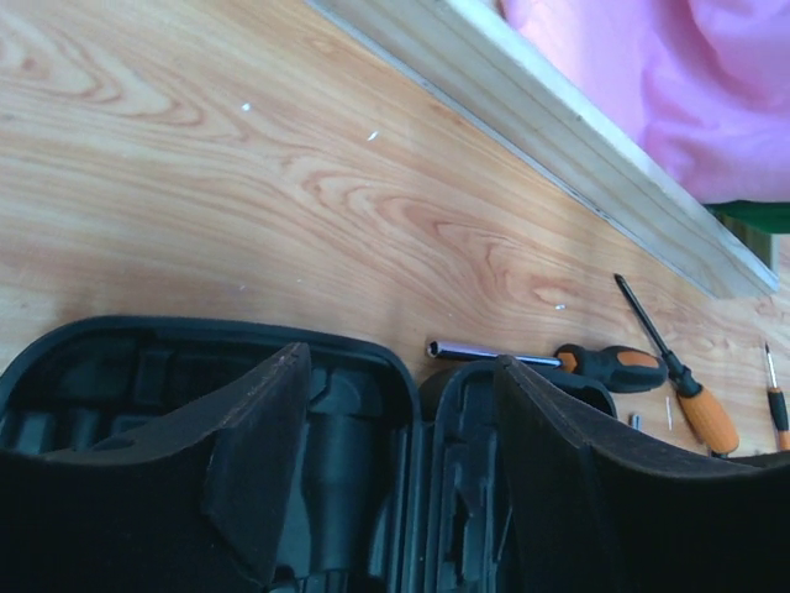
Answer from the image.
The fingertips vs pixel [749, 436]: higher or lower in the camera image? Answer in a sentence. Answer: In the camera image, the fingertips appear higher than pixel [749, 436].
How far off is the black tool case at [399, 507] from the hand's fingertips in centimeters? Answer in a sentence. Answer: I'd put it at 7.9 cm.
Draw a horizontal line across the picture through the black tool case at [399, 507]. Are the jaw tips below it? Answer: No.
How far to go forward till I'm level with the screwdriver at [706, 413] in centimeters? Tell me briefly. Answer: 10.0 cm along the approach axis.
